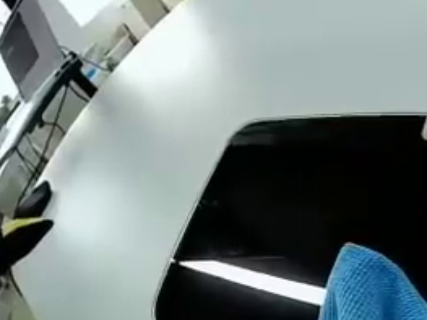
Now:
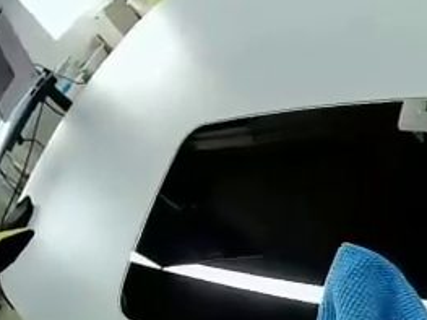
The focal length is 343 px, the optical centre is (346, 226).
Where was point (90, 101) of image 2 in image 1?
[115, 92]
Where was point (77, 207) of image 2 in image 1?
[98, 198]
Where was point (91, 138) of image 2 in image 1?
[115, 129]
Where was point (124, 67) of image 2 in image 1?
[150, 59]
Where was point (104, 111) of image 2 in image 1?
[129, 102]
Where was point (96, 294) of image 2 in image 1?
[118, 292]
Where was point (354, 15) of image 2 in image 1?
[402, 21]
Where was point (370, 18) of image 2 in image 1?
[419, 26]
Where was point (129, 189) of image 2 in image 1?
[156, 185]
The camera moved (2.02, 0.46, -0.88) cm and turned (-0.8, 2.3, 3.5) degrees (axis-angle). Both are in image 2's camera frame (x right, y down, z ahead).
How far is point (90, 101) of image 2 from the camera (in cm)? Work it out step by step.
Match in image 1: (115, 92)
Lens distortion: too large to triangulate
Estimated depth: about 48.5 cm
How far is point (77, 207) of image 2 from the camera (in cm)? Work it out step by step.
Match in image 1: (98, 198)
Lens distortion: too large to triangulate
Estimated depth: about 30.0 cm
